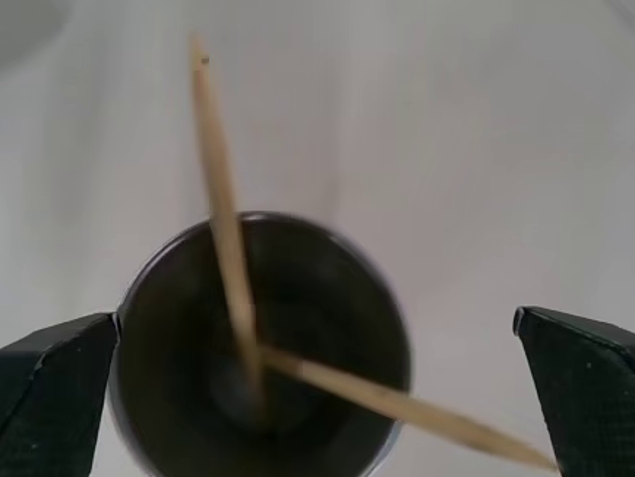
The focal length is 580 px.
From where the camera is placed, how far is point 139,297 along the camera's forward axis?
127 mm

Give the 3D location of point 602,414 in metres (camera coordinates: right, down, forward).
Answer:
(0.038, 0.024, 0.077)

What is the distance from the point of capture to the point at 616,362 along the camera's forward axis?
7.3cm

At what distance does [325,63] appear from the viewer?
0.791 feet

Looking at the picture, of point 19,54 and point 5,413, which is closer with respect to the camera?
point 5,413

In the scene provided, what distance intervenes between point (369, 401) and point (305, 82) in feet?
0.490

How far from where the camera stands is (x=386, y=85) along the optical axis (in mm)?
240

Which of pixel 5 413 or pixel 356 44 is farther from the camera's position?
pixel 356 44

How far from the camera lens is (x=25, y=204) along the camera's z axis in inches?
8.56

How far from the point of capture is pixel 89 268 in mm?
212

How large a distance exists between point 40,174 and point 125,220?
0.127 ft

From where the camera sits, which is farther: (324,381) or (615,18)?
(615,18)

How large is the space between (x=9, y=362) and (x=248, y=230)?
0.075 m

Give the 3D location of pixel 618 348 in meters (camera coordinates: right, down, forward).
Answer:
(0.039, 0.014, 0.075)

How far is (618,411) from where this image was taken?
0.239ft

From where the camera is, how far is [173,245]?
134 mm

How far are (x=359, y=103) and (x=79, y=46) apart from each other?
11.5cm
